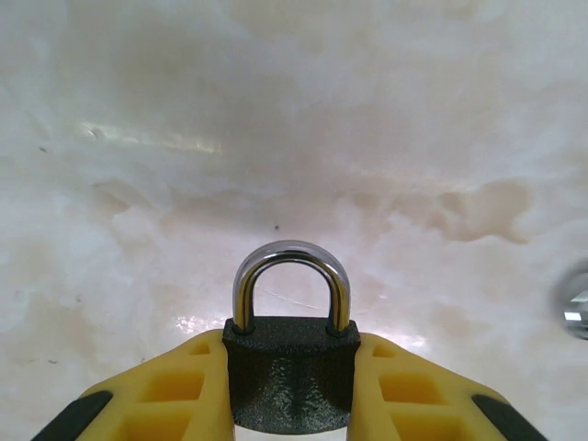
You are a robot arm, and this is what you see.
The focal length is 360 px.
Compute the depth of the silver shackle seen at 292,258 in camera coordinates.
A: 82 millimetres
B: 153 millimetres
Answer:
A
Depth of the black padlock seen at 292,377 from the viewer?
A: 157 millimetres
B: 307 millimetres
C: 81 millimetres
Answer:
C
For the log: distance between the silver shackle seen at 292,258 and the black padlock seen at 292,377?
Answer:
26 millimetres
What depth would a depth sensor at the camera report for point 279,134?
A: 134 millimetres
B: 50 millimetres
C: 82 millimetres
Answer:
A
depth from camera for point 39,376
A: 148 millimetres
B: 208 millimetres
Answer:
A
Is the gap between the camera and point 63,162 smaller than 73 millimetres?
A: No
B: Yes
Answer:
A
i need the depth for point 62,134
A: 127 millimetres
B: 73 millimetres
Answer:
A
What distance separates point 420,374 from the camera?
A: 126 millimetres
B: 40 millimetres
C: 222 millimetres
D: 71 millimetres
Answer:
D
